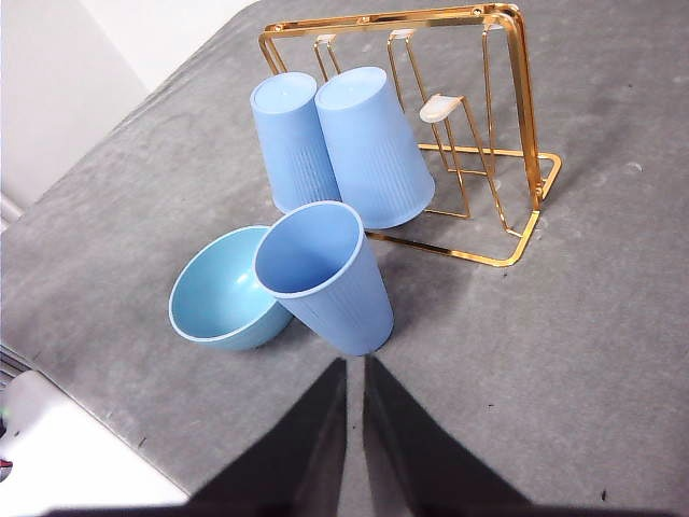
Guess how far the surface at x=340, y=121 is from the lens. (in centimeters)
34.8 centimeters
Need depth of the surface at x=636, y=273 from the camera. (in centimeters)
34.2 centimeters
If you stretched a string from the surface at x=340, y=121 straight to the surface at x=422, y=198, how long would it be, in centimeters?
9.8 centimeters
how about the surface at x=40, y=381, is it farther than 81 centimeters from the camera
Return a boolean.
false
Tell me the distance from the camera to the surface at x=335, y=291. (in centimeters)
30.6 centimeters
